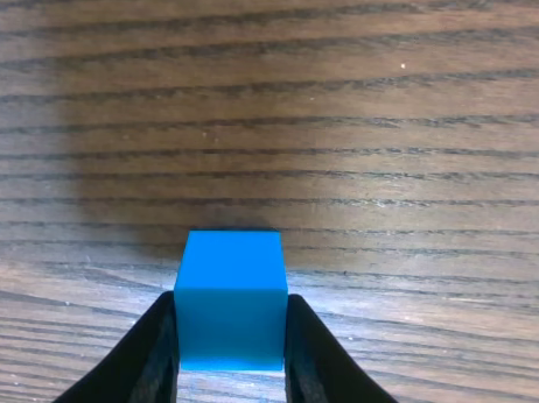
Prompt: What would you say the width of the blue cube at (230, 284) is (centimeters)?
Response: I'd say 2.5 centimeters.

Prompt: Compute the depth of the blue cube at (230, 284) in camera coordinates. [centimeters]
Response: Close to 8.6 centimeters.

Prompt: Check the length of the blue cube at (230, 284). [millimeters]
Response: That's around 35 millimeters.

